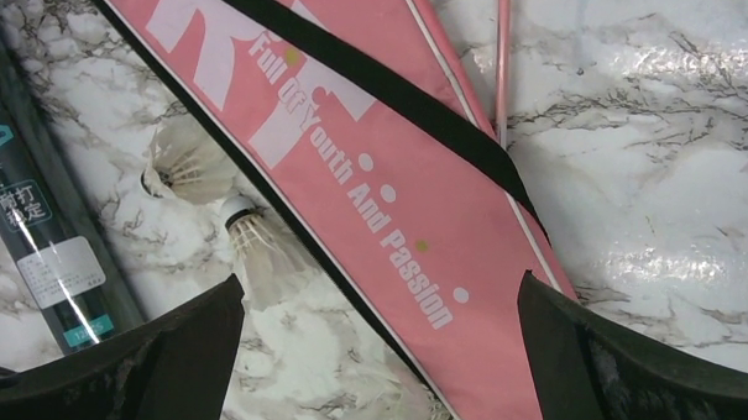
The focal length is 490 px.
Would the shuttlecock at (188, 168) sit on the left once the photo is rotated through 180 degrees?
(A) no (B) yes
A
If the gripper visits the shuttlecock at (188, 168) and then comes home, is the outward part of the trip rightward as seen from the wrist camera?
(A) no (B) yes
A
